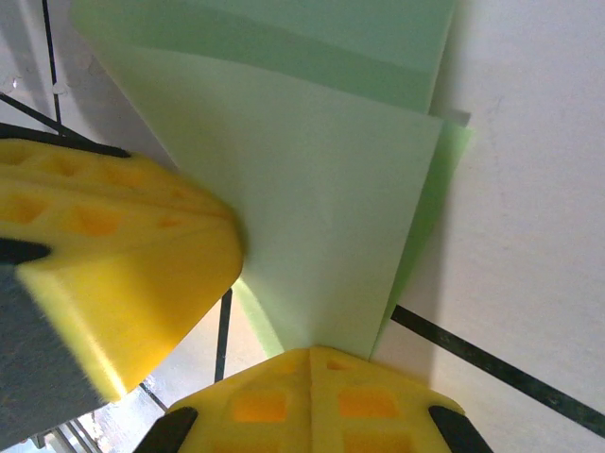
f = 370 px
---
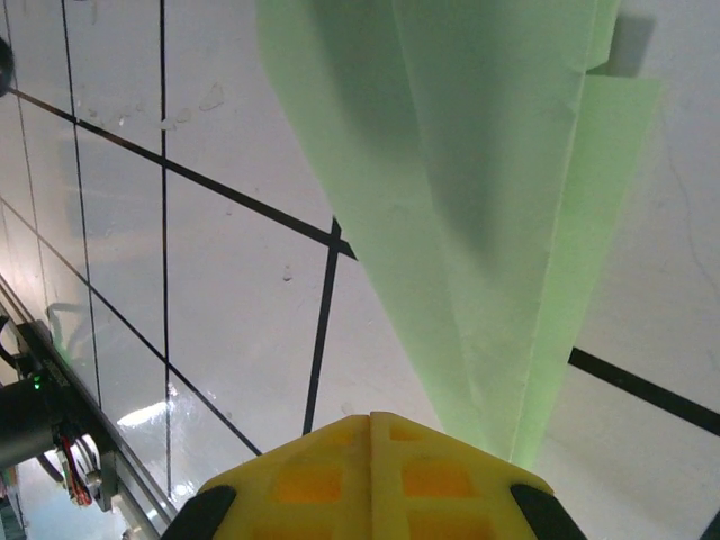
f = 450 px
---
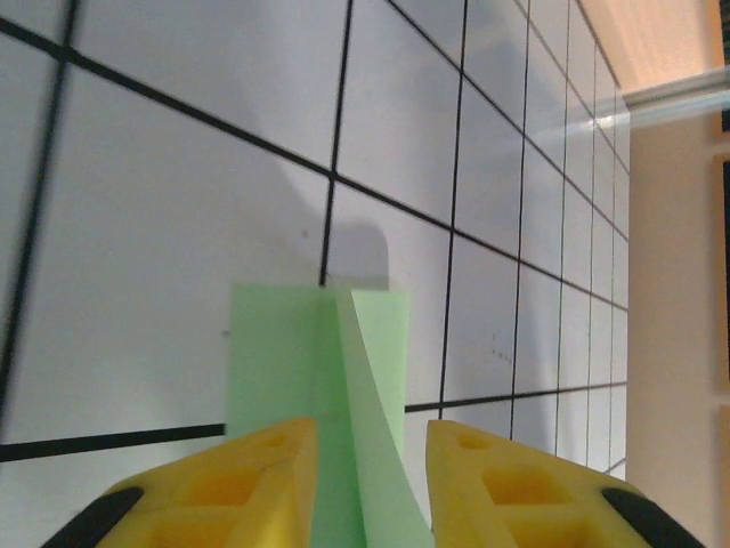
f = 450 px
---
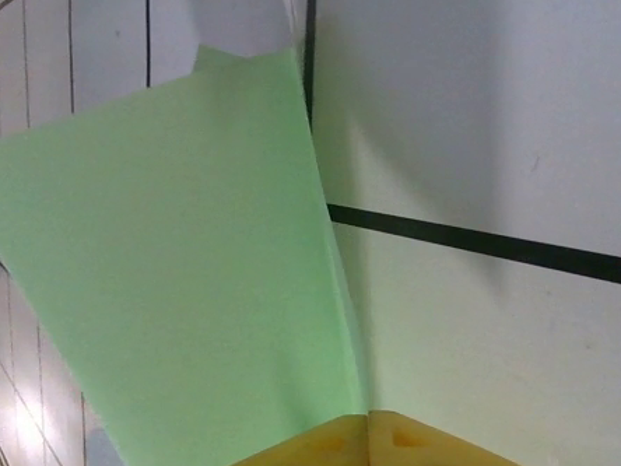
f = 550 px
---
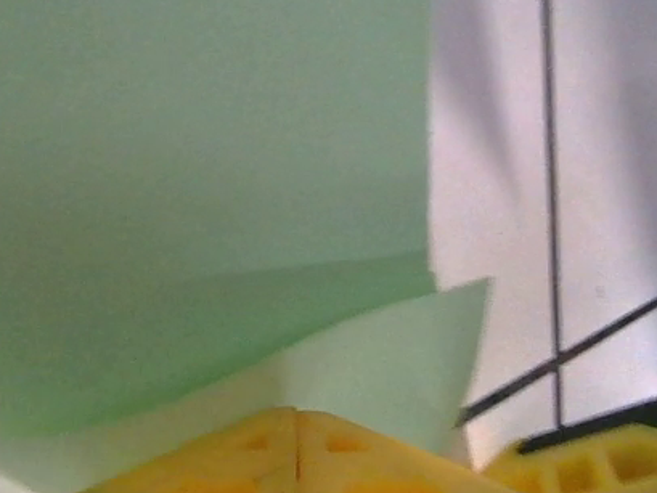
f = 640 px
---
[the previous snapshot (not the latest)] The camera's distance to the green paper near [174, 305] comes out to 10.9 centimeters.
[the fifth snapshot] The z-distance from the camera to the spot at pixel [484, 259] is 14.9 centimeters.
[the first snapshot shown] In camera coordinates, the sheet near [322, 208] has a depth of 7.7 centimeters.
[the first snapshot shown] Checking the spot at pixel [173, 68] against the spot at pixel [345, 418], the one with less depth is the spot at pixel [345, 418].
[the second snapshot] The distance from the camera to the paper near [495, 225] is 9.1 centimeters.
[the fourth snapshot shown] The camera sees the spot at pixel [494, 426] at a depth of 9.8 centimeters.
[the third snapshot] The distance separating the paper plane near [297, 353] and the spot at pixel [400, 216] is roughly 9.1 centimeters.
